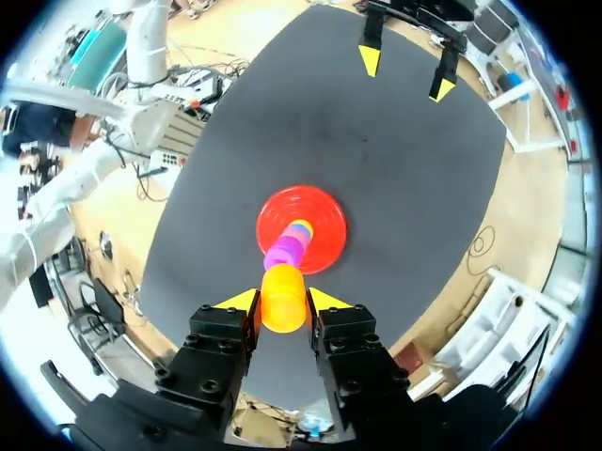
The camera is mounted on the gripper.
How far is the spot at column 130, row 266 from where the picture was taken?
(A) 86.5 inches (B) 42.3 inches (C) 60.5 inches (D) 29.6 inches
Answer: C
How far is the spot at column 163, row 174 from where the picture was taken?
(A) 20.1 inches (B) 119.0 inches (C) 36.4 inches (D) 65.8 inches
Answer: C
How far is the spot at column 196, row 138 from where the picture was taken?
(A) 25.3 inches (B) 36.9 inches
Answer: A
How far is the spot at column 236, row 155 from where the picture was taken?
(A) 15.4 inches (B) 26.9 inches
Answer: A
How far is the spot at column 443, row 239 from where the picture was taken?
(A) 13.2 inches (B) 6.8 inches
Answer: A
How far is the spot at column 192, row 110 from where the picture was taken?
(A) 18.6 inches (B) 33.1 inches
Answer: B
